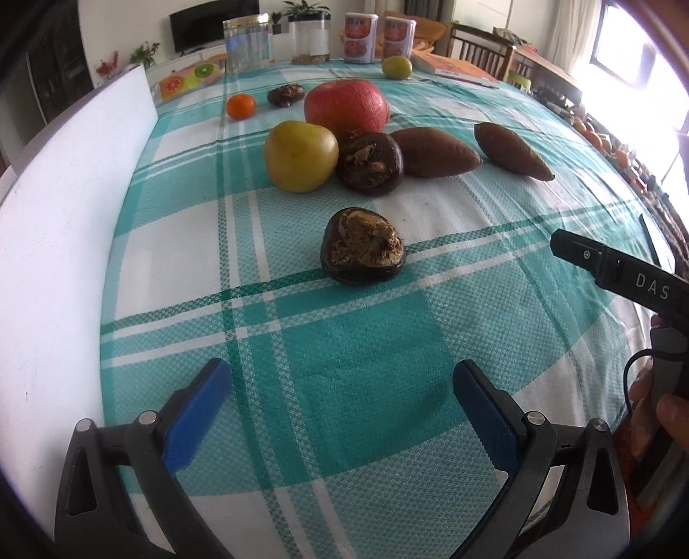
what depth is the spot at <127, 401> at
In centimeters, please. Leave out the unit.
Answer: 9.4
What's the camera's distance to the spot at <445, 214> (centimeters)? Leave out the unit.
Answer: 16.5
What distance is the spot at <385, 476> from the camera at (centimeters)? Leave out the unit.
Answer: 8.9
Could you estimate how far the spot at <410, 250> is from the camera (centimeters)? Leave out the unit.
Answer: 14.8
